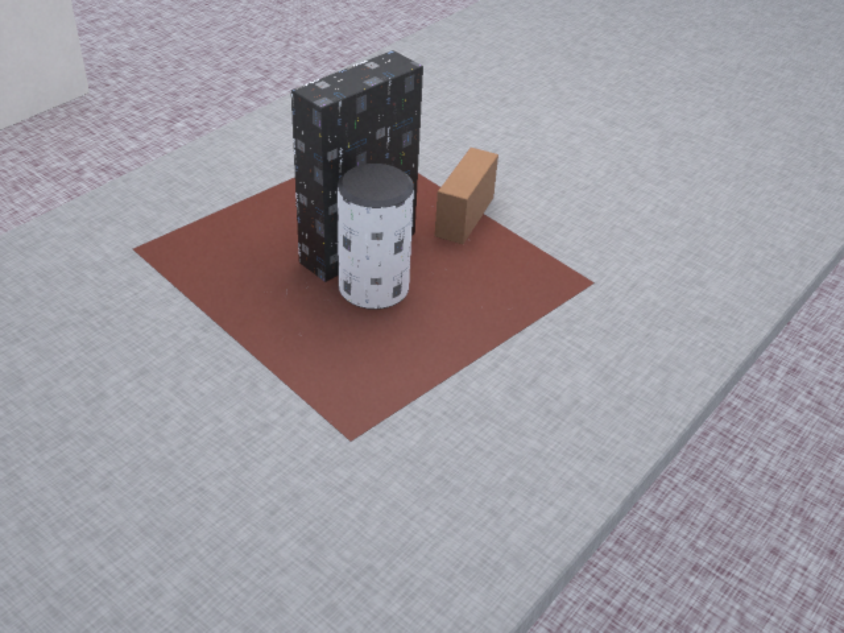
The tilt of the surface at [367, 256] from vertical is 0 degrees.
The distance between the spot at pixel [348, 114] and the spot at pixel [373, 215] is 0.090 m.
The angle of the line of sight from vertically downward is 49 degrees.
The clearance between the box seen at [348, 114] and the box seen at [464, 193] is 0.020 m.
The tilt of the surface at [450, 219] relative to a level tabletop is 90 degrees.
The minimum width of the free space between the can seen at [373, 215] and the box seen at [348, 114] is 0.004 m.
